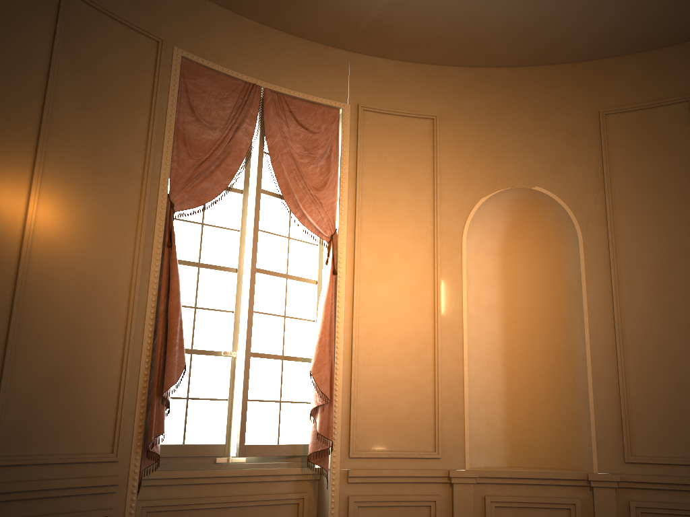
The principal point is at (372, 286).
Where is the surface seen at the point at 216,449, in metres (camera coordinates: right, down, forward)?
(-1.07, 1.12, 4.10)

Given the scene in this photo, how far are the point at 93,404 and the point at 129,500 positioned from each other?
2.00ft

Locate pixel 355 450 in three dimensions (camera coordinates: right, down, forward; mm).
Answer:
(-125, 1192, 4342)

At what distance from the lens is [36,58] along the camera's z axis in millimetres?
3425

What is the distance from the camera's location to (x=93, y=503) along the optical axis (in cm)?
338

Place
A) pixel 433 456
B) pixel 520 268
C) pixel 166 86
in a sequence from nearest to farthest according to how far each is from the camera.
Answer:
pixel 166 86 → pixel 433 456 → pixel 520 268

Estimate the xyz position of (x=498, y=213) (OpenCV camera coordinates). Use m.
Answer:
(1.09, -0.63, 5.19)

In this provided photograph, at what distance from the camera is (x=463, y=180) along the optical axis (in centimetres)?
498

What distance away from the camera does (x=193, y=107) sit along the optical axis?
13.7ft

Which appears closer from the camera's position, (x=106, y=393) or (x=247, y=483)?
(x=106, y=393)

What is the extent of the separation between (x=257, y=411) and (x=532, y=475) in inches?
81.3

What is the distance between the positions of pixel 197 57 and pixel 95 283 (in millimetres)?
1834

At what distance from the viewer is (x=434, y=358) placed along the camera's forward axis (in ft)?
15.1

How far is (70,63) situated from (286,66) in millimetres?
1664

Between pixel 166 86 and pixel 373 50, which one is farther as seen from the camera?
pixel 373 50

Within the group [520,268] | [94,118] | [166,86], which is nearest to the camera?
[94,118]

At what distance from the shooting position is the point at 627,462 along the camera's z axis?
4.32 meters

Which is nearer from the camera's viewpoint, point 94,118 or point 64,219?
point 64,219

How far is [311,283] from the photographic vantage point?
471 cm

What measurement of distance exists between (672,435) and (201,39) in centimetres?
444

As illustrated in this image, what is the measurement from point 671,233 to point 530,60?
1.87m

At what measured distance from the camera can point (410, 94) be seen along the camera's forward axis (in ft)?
16.7

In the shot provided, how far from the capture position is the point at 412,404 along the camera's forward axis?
4515 millimetres
